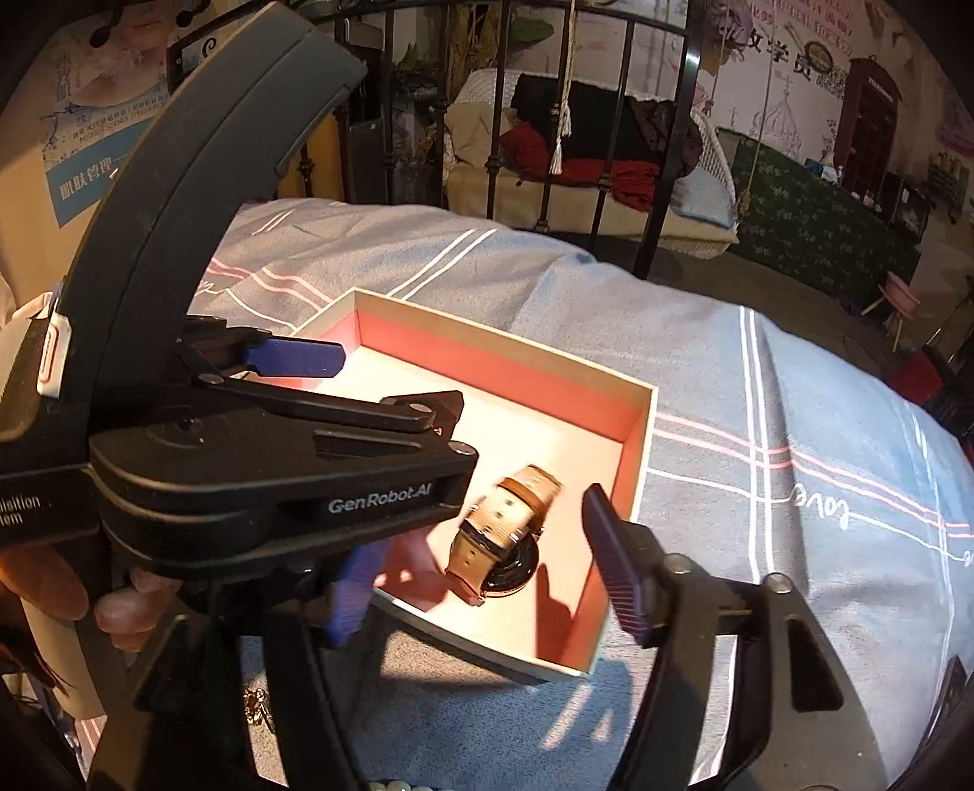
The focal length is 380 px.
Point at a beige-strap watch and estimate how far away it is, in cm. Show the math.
Location: (512, 512)
Endpoints: (471, 508), (517, 546)
Apparent span = √((517 - 471)² + (546 - 508)²) = 60 px
Physical span ≈ 2.1 cm
Distance from the camera = focal length · physical span / apparent span = 380 · 2.1 / 60 = 13.3 cm
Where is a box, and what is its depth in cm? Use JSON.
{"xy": [546, 407], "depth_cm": 22.7}
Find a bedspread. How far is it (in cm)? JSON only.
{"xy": [786, 460], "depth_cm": 20.1}
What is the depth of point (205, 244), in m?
0.045
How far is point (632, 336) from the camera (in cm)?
28.7
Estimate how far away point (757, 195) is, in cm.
147.7
